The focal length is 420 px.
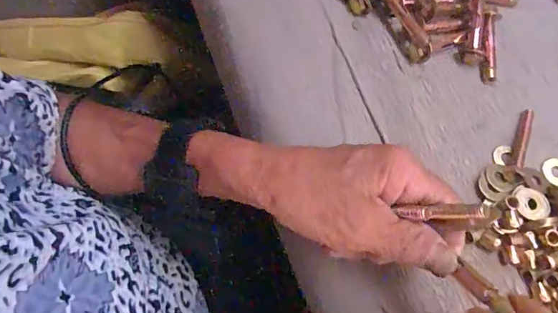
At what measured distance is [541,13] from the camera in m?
0.339

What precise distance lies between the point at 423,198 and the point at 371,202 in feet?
0.095

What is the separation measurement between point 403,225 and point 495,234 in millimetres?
92

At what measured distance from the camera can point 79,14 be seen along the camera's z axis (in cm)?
49.8

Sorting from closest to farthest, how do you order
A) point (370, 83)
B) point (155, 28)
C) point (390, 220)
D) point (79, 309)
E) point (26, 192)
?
point (390, 220)
point (79, 309)
point (26, 192)
point (370, 83)
point (155, 28)

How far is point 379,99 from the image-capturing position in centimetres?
30.2

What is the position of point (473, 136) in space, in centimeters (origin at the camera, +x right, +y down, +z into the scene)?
(14.3, -1.5, 29.9)

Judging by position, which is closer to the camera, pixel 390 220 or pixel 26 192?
pixel 390 220

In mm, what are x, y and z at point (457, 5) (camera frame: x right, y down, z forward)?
(146, -123, 324)

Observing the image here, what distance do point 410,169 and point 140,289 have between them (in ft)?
0.582

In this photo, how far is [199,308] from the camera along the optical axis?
1.114 ft

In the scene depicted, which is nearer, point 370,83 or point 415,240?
point 415,240

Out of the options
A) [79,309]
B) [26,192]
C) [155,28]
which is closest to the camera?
[79,309]

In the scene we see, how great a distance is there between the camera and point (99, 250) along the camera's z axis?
25.5 centimetres

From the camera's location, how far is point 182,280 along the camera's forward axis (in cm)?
33.8

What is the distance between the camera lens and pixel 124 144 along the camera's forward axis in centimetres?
28.3

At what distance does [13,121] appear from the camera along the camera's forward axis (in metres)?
0.252

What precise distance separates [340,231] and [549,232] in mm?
142

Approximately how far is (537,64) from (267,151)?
0.248 metres

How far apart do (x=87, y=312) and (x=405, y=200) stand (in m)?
0.176

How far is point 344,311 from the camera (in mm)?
261

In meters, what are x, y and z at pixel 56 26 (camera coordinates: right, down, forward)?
(-0.263, -0.156, 0.503)

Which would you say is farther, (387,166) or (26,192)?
(26,192)
